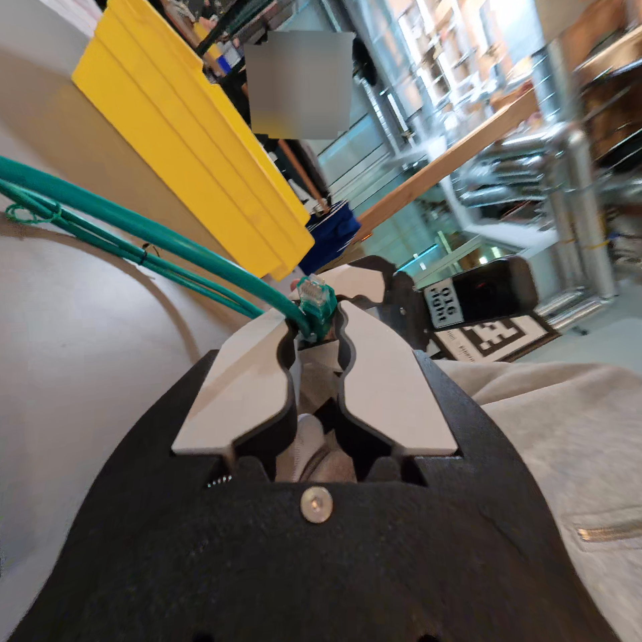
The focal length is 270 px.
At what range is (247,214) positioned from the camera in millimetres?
326

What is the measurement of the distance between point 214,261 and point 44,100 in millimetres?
283

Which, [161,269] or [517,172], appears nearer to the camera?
[161,269]

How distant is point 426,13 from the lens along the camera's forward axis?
323.8 centimetres

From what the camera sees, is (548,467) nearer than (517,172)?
Yes

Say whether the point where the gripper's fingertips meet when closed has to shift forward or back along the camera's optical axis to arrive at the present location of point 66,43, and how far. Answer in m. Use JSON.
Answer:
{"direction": "forward", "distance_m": 0.155}

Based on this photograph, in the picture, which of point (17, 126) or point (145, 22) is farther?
point (145, 22)

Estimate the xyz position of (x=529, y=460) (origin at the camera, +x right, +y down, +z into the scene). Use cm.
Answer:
(19.4, 13.0, 25.1)

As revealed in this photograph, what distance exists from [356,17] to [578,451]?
6.00m

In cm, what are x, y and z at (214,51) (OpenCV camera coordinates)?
(-126.5, -320.3, 319.9)

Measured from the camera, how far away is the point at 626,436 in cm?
24.8

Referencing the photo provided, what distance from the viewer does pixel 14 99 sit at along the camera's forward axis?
19.0cm

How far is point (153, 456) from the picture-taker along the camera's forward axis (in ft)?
0.20

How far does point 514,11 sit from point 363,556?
3.07m

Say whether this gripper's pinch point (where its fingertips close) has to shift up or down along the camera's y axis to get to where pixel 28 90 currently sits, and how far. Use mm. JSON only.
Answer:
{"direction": "up", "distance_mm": 168}

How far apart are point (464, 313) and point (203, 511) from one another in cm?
22.4

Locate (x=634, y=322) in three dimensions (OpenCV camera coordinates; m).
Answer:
(2.707, 0.016, 2.328)

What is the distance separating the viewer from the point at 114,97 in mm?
270

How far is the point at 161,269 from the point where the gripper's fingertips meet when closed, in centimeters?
14.5

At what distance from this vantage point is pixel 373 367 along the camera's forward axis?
0.281 feet

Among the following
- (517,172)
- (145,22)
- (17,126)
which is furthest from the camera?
(517,172)

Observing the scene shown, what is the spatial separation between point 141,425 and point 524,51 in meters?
3.09

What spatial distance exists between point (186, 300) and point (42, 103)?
187 mm

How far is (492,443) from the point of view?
0.06 meters

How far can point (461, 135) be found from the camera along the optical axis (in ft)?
11.28

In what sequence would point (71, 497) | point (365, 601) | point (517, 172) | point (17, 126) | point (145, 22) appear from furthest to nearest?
1. point (517, 172)
2. point (145, 22)
3. point (17, 126)
4. point (71, 497)
5. point (365, 601)

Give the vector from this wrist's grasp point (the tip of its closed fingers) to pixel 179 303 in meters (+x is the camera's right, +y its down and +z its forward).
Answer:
(-0.113, -0.005, 0.074)
